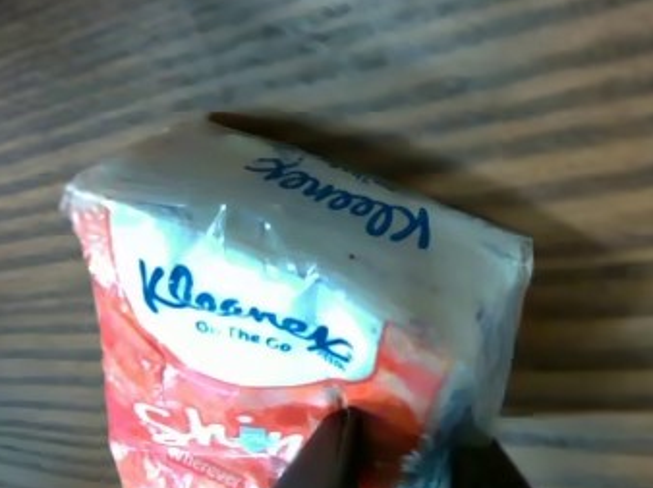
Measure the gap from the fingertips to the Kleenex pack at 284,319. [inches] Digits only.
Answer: 1.2
